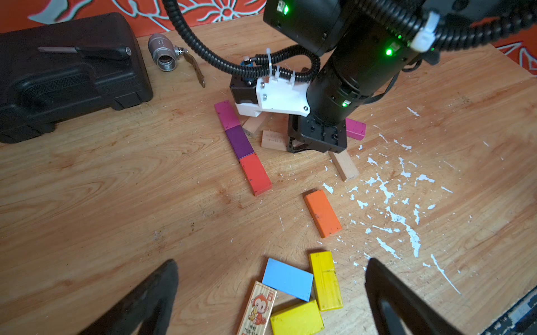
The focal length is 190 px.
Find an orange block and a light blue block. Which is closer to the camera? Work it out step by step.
Orange block: pixel (322, 213), depth ≈ 27.2 cm
Light blue block: pixel (287, 278), depth ≈ 23.5 cm
Comparison: 23.5 < 27.2
Answer: light blue block
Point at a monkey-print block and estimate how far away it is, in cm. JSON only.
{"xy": [257, 308], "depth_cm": 22.0}
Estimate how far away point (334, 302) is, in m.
0.227
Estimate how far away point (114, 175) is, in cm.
29.1
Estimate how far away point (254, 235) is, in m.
0.267
